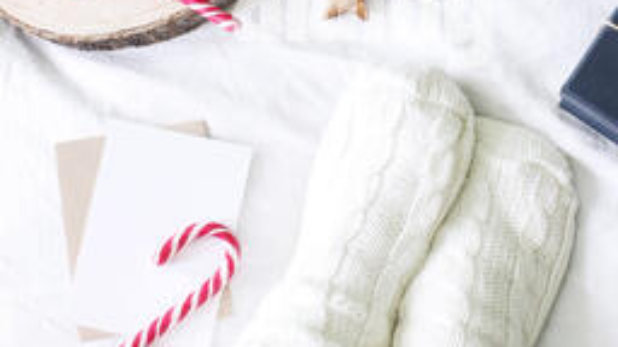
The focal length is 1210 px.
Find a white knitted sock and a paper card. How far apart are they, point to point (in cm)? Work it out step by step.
White knitted sock: pixel (344, 280), depth ~ 73.3 cm
Paper card: pixel (148, 218), depth ~ 78.4 cm
Gap in the image plane ~ 13.1 cm
Depth gap = 78.4 - 73.3 = 5.1 cm
Total distance = sqrt(gap in the image plane**2 + depth gap**2) = sqrt(13.1**2 + 5.1**2) = 14.1 cm
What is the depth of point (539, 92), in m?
0.78
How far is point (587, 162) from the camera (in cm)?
76.5
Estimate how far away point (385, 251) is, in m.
0.75
